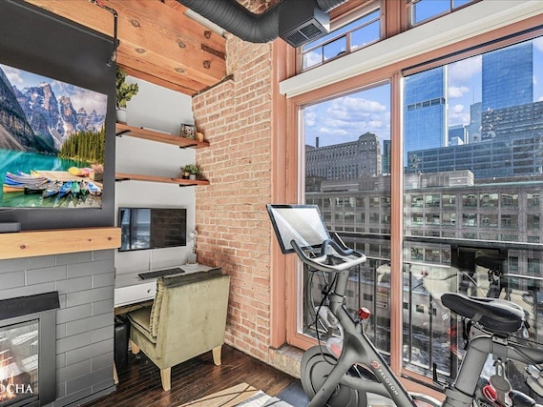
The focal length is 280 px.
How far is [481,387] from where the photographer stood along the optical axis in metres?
1.29

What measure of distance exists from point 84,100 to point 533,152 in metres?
3.02

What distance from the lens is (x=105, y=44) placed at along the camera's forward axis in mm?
2258

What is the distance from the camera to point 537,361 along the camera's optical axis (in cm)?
114

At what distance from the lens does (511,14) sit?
62.4 inches

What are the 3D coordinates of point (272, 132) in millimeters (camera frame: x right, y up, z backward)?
(11, 669, -2647)

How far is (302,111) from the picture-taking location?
2.70 m

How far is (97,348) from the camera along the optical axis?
215cm

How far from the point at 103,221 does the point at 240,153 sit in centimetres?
141

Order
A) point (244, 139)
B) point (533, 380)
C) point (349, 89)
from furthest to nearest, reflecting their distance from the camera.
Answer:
point (244, 139)
point (349, 89)
point (533, 380)

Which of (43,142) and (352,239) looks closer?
(43,142)

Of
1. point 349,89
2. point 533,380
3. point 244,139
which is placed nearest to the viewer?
point 533,380

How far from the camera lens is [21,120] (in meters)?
1.84

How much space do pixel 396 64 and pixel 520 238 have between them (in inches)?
56.0

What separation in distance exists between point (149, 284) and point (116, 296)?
29 centimetres

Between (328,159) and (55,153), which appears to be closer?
(55,153)

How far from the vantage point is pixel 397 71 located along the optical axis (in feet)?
6.79

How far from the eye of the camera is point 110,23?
226cm

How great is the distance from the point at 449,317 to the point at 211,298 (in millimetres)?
1888

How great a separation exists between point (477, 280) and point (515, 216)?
47 cm

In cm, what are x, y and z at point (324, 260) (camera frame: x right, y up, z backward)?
(30, -32, -154)

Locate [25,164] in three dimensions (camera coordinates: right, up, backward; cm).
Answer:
(-162, 26, -184)

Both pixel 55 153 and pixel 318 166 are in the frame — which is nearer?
pixel 55 153
